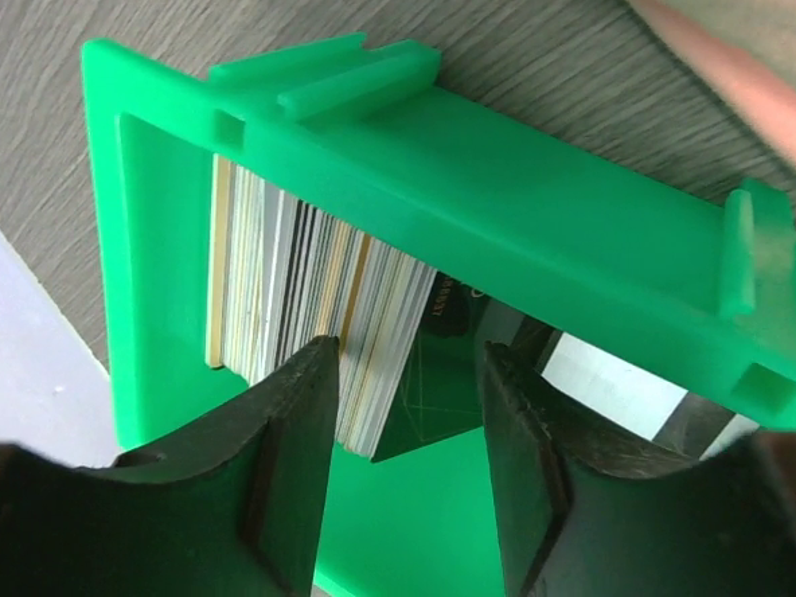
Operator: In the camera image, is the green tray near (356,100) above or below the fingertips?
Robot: Above.
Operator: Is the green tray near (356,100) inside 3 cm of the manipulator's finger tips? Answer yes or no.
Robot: No.
